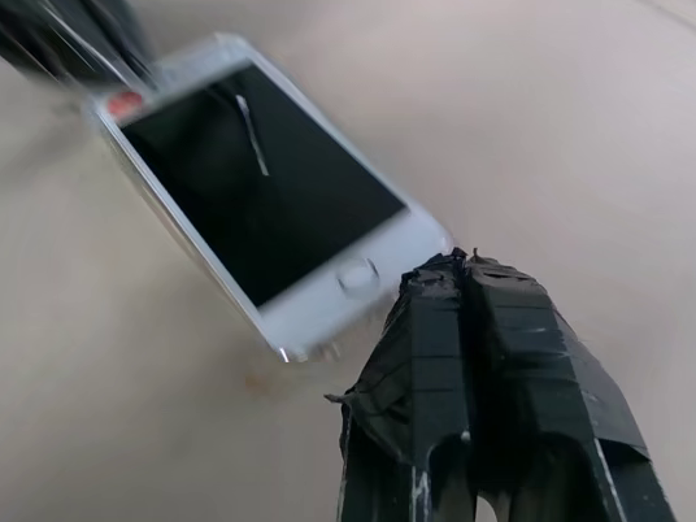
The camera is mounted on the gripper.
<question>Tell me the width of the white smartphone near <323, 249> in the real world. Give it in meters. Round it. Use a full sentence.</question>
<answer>The true width of the white smartphone near <323, 249> is 0.06 meters.</answer>
